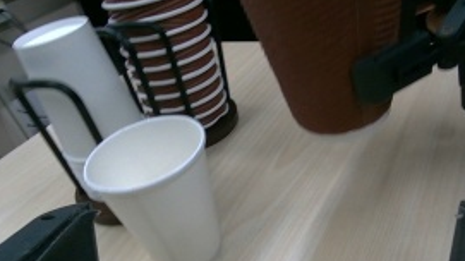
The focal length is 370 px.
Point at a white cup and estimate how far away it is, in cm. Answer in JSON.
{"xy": [146, 170], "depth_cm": 26.0}
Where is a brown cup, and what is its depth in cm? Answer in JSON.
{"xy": [323, 23], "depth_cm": 18.0}
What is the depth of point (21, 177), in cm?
40.9
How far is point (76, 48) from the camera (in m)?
0.25
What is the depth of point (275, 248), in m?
0.27
